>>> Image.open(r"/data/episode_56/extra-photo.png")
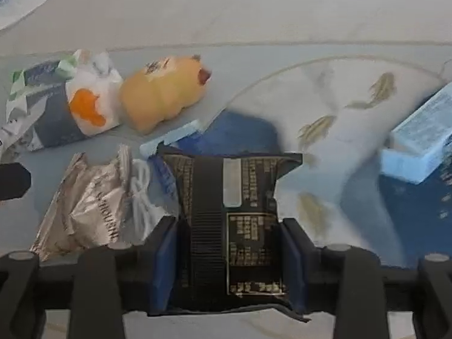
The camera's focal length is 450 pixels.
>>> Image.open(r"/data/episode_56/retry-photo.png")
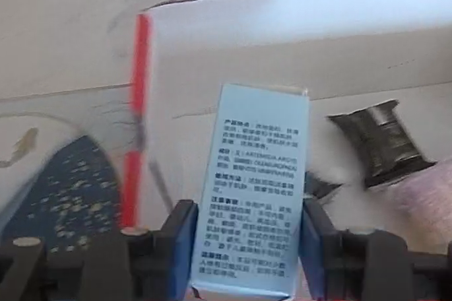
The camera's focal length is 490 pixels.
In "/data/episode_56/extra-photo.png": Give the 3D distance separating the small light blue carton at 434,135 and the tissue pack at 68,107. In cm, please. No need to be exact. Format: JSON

{"value_cm": 29}

